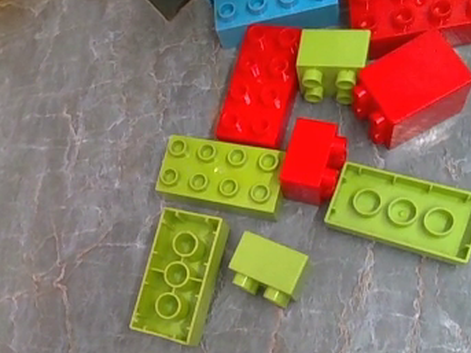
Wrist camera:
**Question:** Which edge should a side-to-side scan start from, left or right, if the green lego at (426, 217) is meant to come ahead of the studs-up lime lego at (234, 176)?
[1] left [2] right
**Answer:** 2

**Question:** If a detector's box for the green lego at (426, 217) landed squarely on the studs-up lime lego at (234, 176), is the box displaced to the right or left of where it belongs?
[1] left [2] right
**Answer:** 1

